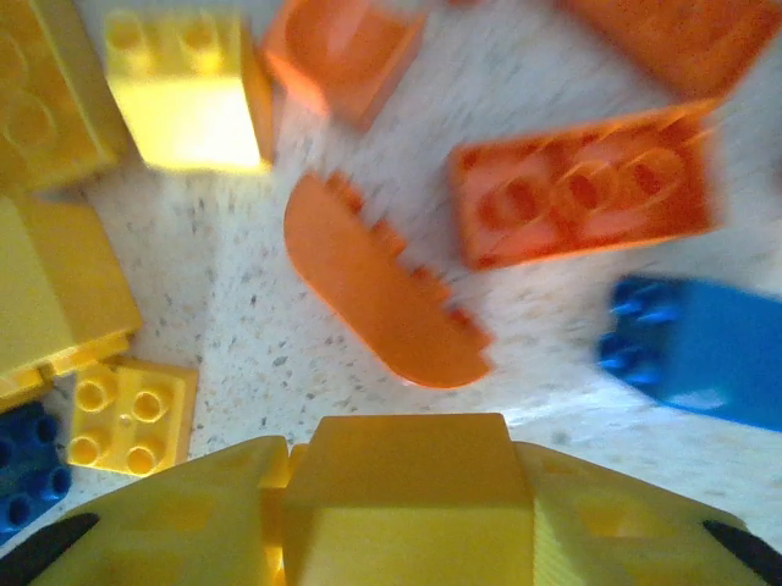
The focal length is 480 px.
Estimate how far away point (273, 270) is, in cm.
14.1
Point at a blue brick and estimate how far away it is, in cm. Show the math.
Pixel: (697, 344)
Opposite edges: (685, 409), (713, 284)
Size in pixels = √((713 - 685)² + (409 - 284)²) = 128 px
Actual size ≈ 3.0 cm
Distance from the camera = focal length × actual size / size in pixels = 480 × 3.0 / 128 = 11.2 cm
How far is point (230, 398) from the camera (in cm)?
14.5
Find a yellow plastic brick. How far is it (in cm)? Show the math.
Pixel: (191, 90)
Opposite edges: (112, 92), (268, 90)
Size in pixels = √((268 - 112)² + (92 - 90)²) = 156 px
Actual size ≈ 3.7 cm
Distance from the camera = focal length × actual size / size in pixels = 480 × 3.7 / 156 = 11.4 cm
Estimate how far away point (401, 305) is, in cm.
11.0
